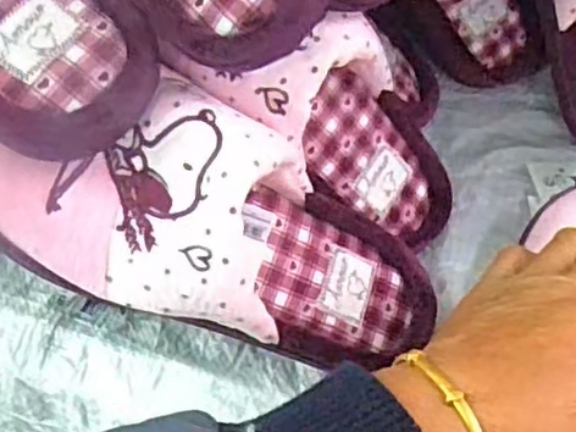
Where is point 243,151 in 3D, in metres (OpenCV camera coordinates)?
(-0.018, -0.025, 0.301)

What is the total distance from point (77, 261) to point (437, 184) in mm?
209

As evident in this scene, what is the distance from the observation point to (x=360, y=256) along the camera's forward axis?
1.245 ft

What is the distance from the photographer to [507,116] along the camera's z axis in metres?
0.489

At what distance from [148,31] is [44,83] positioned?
4.4 cm

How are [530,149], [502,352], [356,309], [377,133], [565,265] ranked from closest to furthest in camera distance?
[502,352] → [565,265] → [356,309] → [377,133] → [530,149]

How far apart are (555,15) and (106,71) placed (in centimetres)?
28.5

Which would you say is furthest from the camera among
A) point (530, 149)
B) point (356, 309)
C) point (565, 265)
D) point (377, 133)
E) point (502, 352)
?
point (530, 149)

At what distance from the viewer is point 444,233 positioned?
0.432 m

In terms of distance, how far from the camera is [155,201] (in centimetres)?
30.5

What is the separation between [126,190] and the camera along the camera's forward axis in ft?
1.014

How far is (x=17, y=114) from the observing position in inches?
11.13

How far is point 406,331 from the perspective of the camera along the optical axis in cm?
37.9

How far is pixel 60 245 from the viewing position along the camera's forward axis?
31.2cm

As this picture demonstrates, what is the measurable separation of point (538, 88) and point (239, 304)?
0.938 feet

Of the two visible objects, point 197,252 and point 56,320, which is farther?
point 56,320

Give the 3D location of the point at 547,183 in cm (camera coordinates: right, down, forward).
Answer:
(15.2, -1.9, 44.6)

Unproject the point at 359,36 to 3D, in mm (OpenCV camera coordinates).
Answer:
(32, -80, 341)

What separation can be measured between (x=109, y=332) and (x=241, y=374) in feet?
0.238

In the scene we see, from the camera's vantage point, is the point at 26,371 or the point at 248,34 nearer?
the point at 248,34

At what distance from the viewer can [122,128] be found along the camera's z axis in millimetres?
297

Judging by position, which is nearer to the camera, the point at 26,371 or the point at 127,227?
the point at 127,227

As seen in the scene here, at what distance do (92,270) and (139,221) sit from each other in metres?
0.030
